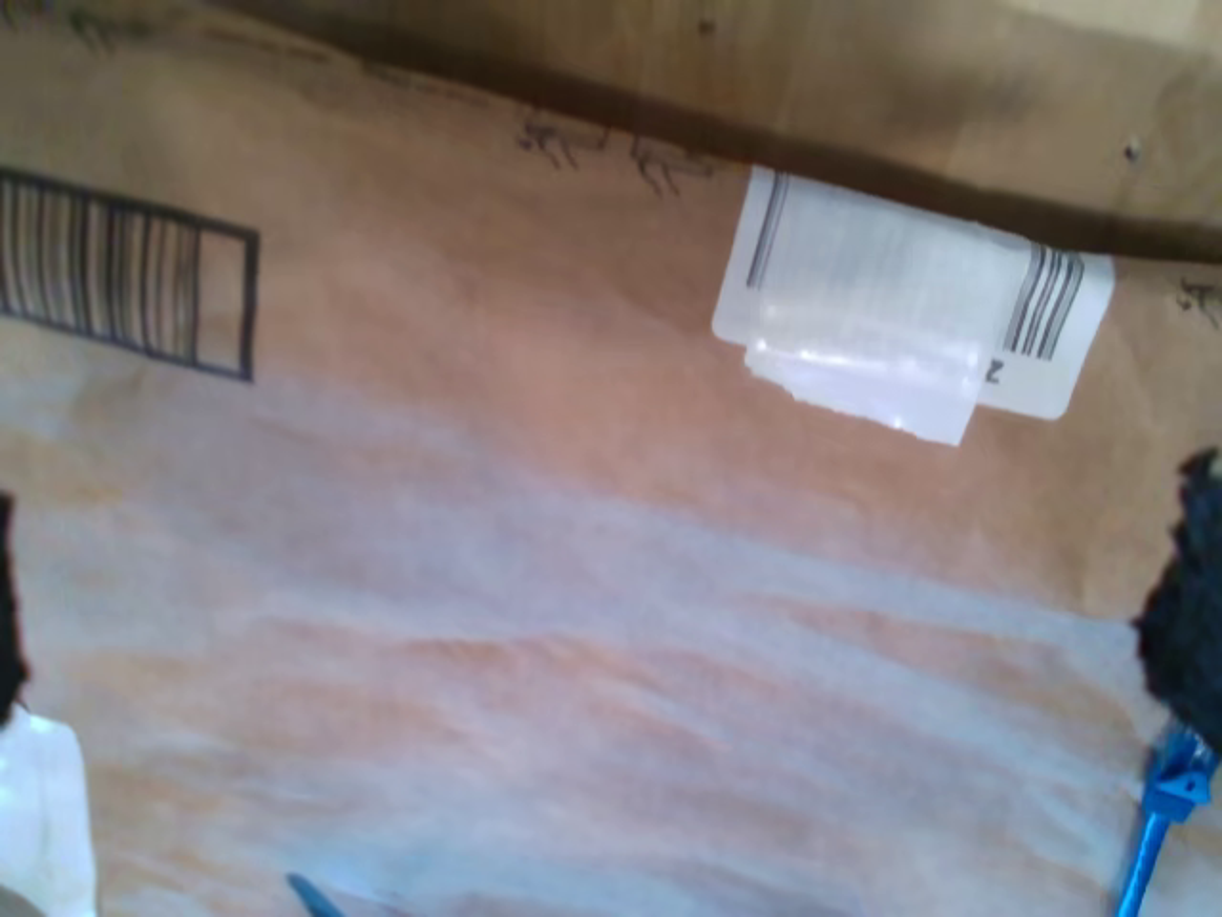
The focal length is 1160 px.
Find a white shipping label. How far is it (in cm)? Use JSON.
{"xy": [909, 304], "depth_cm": 24.2}
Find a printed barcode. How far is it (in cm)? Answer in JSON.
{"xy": [126, 268], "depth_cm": 27.5}
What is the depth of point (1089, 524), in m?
0.257
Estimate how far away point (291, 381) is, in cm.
27.7
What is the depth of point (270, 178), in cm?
25.2
